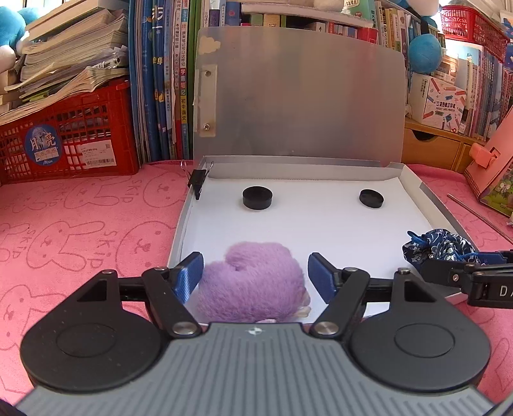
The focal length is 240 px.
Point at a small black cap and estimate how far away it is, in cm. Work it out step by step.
Location: (255, 197)
Edge pixels: (242, 197), (271, 197)
Span in the image = 271 - 242 = 29 px
Actual span ≈ 3.2 cm
Distance = focal length · actual span / span in the image = 240 · 3.2 / 29 = 26.5 cm
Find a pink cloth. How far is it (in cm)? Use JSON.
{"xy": [63, 231], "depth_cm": 21.1}
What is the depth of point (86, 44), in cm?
20.3
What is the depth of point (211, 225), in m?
0.232
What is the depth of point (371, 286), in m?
0.089
